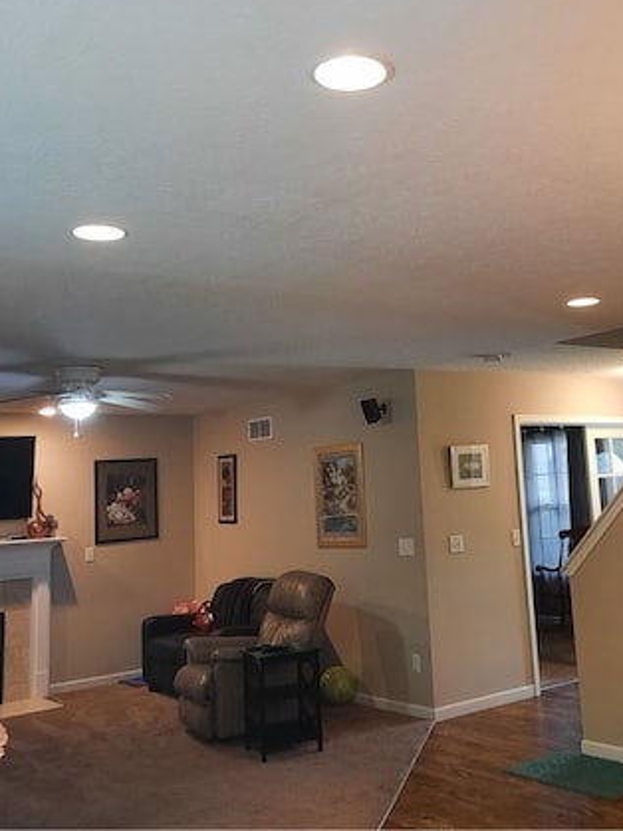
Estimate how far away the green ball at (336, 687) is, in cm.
629.3
